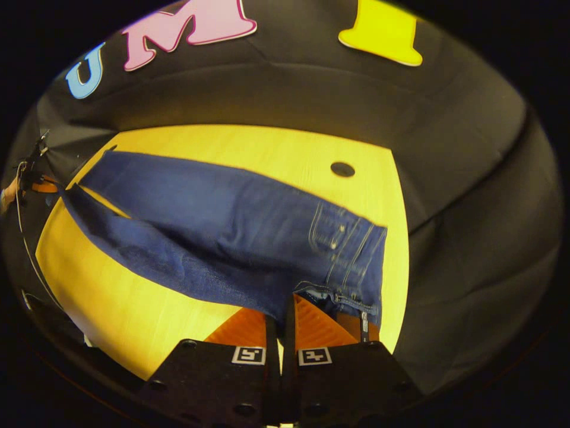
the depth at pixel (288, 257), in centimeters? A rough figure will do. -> around 25 cm
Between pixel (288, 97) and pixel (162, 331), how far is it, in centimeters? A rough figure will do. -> around 52 cm
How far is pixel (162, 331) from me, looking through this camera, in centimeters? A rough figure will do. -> around 18 cm
